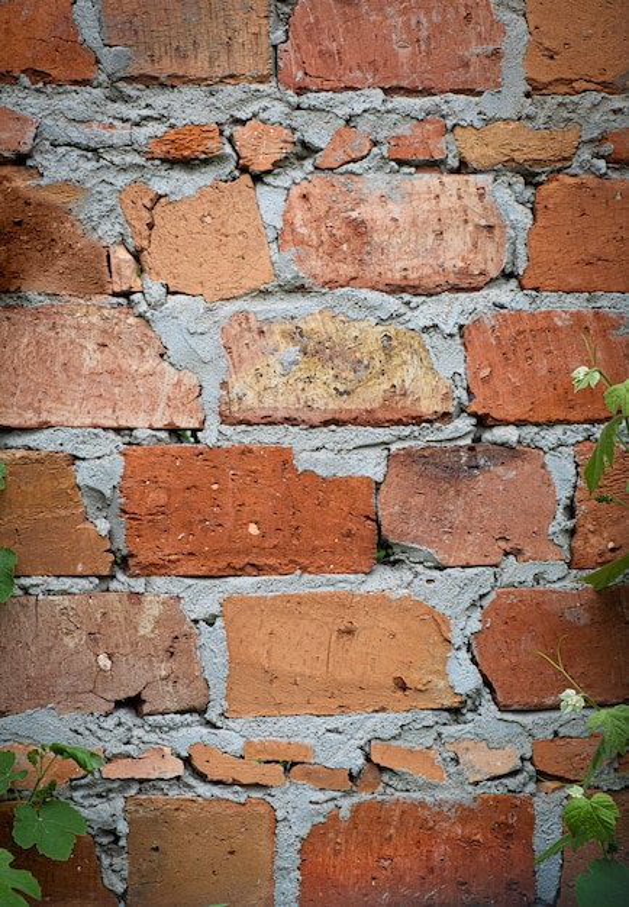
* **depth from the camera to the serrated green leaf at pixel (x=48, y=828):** 3.9 feet.
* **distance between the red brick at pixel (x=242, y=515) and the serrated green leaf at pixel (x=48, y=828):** 1.1 feet.
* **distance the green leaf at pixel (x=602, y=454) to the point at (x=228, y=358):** 1.2 feet.
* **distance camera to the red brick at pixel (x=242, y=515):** 4.1 feet.
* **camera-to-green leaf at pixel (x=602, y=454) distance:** 3.8 feet.
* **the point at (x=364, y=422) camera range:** 4.2 feet.
